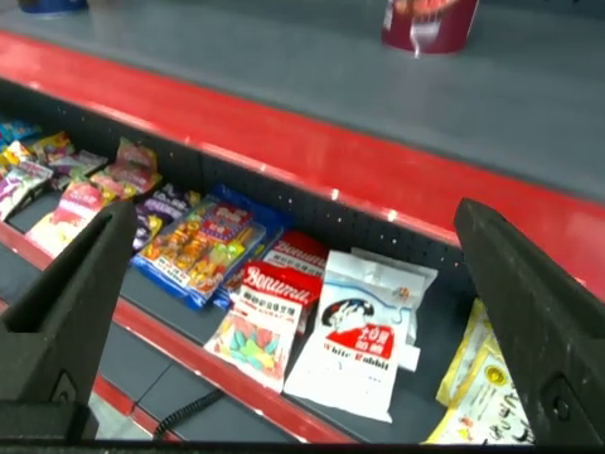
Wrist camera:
The camera is separated from the point at (x=460, y=192) by 22.9 centimetres.
Out of the point at (x=232, y=67) and the point at (x=522, y=265), closest to the camera is the point at (x=522, y=265).
The point at (x=485, y=217) is at a depth of 12.2 centimetres.
The z-distance from the camera to the point at (x=472, y=246) is 12.6 centimetres.
When the point at (x=156, y=43) and the point at (x=522, y=259) are compared by distance to the camera, the closer is the point at (x=522, y=259).
The segment joining the point at (x=522, y=265) and the point at (x=232, y=67) has a length of 26.5 centimetres.
